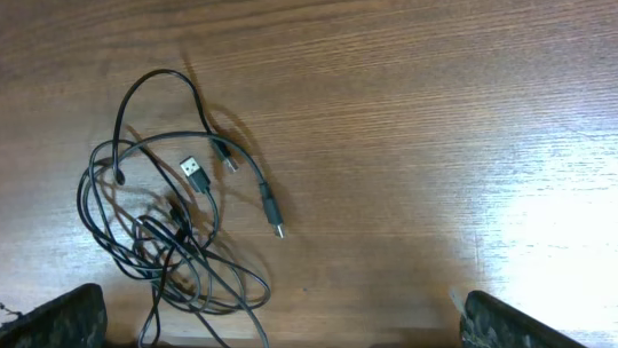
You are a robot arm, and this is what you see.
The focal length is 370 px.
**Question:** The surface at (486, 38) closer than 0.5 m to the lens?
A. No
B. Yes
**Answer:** B.

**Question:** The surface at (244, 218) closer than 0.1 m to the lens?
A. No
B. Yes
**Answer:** A.

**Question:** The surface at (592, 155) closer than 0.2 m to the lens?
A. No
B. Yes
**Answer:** A.

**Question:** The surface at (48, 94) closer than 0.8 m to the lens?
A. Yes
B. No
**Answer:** A.

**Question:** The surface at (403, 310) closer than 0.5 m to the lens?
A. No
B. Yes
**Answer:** B.

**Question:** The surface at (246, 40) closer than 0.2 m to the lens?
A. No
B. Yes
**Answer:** A.

